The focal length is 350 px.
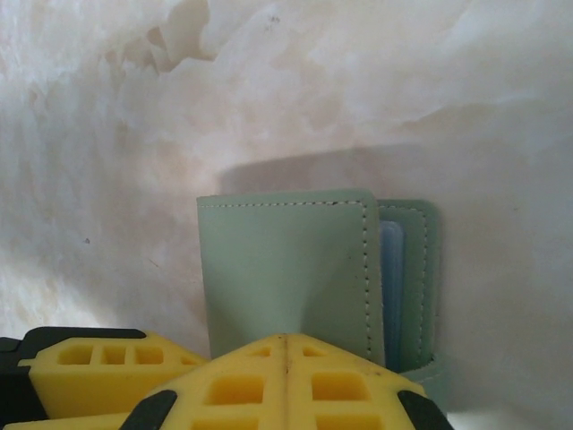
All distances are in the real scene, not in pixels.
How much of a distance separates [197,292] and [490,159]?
12.1 centimetres

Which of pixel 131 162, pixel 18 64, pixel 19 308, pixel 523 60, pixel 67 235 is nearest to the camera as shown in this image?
pixel 523 60

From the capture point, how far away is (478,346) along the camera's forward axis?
9.1cm

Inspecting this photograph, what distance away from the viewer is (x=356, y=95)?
0.342ft

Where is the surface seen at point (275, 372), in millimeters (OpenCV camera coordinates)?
(-2, 31, 70)

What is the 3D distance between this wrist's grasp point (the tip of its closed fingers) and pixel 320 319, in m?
0.01

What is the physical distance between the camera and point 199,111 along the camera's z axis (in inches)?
5.62

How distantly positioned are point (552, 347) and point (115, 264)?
7.45 inches

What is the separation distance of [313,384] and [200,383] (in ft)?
0.07

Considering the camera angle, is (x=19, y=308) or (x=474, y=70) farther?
(x=19, y=308)

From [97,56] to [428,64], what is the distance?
0.17 m

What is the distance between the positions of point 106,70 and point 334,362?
7.14 inches

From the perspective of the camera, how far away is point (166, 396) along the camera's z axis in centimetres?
6.2

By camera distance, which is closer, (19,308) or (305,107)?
(305,107)

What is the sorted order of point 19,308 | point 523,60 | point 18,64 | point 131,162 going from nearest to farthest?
point 523,60 → point 131,162 → point 18,64 → point 19,308

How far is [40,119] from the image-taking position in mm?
229

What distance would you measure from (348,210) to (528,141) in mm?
44

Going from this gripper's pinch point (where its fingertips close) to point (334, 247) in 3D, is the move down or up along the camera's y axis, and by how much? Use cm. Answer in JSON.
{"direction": "up", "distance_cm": 2.8}

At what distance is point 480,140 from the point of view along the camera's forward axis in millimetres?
87

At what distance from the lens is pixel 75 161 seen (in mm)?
206

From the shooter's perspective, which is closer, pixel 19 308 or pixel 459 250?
pixel 459 250

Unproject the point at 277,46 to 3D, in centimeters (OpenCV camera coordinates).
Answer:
(-0.3, -5.8, 11.9)

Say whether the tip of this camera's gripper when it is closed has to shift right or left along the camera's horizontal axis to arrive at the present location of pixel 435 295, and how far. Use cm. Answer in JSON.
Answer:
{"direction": "right", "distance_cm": 3.9}

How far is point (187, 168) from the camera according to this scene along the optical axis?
0.15m

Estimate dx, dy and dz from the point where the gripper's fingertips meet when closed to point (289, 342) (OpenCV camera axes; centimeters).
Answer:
(0.0, -0.6, -0.9)

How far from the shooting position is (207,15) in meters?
0.14

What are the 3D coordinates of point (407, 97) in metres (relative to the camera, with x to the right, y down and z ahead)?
(0.033, -0.033, 0.096)
